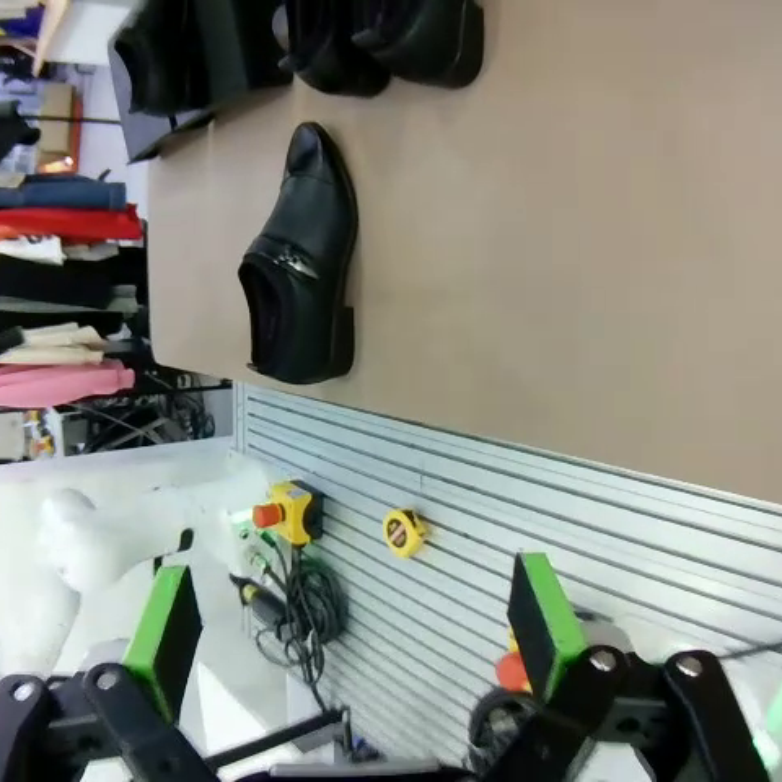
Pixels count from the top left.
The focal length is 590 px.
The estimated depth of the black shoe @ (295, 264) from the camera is 54.9 centimetres.
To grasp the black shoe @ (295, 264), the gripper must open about 10.2 centimetres.
